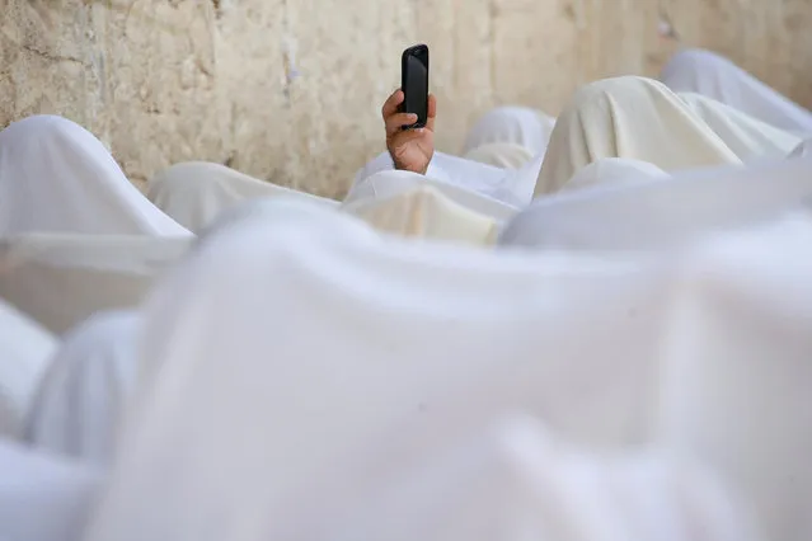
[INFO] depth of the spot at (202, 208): 12 ft
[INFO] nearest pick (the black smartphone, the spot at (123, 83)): the black smartphone
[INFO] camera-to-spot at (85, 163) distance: 10 ft
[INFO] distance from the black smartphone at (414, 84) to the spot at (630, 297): 5 ft
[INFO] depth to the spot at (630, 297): 6 ft
